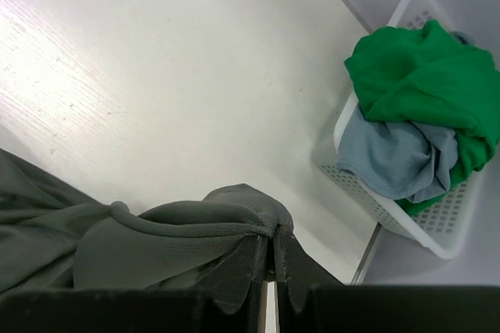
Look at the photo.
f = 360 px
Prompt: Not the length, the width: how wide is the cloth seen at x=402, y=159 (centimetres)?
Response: 8.2

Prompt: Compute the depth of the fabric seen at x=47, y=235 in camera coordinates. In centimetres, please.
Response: 30.5

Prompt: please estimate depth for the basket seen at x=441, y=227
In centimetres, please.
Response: 52.6

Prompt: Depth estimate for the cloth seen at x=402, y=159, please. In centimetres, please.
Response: 38.5

